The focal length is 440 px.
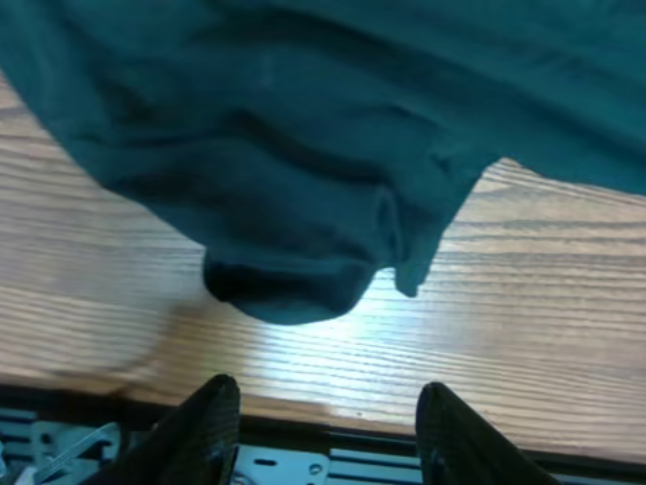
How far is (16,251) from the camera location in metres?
0.257

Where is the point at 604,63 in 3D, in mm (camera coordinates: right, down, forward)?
(135, -86, 205)

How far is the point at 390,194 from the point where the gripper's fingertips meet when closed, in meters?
0.158

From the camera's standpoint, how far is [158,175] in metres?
0.232

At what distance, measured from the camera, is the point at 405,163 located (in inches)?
9.05

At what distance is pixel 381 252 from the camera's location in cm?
25.0

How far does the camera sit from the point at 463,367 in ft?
0.979

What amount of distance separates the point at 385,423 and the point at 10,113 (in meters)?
0.303

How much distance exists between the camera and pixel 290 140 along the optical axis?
225mm

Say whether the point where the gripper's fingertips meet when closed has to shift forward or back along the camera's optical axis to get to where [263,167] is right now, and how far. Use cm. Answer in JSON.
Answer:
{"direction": "forward", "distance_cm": 13.5}

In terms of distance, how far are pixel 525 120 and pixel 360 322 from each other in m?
0.151

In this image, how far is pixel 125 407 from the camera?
12.40 inches

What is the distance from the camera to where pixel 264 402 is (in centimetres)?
31.4

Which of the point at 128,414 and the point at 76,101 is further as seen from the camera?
the point at 128,414

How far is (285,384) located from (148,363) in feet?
0.309

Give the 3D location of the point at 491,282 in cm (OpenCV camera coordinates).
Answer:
(10.4, 2.4, 26.6)

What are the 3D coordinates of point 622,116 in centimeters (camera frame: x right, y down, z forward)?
(15.2, -6.4, 21.8)

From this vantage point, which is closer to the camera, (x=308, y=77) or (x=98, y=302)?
(x=308, y=77)

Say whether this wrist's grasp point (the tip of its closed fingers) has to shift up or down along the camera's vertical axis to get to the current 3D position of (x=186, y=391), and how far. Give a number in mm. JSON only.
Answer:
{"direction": "down", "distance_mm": 71}

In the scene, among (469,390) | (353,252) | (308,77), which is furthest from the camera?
(469,390)

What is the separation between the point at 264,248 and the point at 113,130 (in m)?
0.097

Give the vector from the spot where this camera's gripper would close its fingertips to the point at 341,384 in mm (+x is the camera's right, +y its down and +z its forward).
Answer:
(12, 65, 211)

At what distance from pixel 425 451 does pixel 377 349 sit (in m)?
0.205

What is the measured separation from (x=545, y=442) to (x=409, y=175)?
0.825 ft

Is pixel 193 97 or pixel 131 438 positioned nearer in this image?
pixel 193 97

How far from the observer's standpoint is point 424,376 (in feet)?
0.990

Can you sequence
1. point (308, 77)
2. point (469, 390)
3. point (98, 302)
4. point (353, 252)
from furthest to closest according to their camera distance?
point (469, 390) > point (98, 302) > point (353, 252) > point (308, 77)
